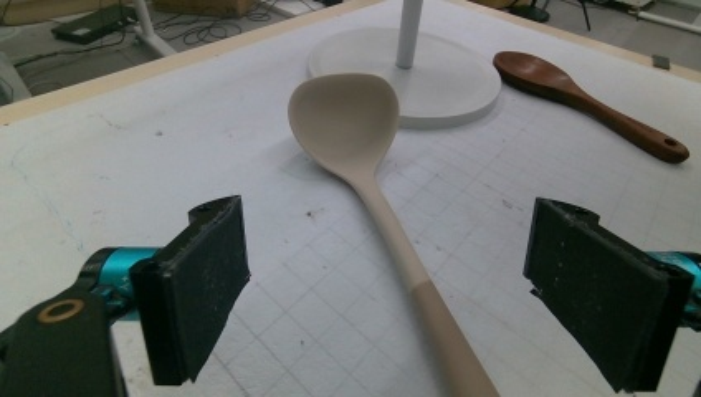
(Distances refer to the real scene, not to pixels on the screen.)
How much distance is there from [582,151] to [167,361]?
35.9 cm

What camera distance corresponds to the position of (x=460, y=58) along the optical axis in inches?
16.24

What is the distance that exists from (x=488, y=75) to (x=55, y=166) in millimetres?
404

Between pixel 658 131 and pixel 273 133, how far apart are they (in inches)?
13.75

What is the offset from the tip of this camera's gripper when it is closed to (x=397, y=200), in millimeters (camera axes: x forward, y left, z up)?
(148, -25, 5)

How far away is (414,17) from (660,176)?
0.854 feet

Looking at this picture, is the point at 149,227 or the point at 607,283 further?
the point at 149,227

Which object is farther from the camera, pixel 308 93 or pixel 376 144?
pixel 376 144

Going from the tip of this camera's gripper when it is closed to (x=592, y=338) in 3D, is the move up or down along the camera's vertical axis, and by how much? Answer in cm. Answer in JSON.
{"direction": "down", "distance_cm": 2.1}

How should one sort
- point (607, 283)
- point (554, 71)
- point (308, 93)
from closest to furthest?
point (607, 283), point (308, 93), point (554, 71)

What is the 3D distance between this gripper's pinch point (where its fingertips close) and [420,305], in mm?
96

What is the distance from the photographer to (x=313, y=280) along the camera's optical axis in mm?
212

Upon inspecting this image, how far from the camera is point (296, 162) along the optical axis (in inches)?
11.18

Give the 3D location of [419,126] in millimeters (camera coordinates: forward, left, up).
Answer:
(325, -62, 65)

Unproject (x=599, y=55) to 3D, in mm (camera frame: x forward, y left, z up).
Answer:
(477, -334, 192)

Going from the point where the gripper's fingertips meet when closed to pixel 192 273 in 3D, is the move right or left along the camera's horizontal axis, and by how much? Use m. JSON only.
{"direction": "left", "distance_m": 0.041}

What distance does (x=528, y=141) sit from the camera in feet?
1.070

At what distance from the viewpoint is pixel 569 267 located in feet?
0.265

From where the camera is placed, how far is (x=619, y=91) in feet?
1.339

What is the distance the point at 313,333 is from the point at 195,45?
1.927 m

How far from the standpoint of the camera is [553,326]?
0.201 m

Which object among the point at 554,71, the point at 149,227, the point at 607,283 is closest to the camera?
the point at 607,283

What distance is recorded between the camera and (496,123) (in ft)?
1.124

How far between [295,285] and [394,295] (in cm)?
5.8

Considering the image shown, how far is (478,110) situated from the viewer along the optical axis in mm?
338

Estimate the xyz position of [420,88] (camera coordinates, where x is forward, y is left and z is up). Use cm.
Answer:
(35.9, -7.0, 11.0)

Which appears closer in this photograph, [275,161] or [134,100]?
[275,161]
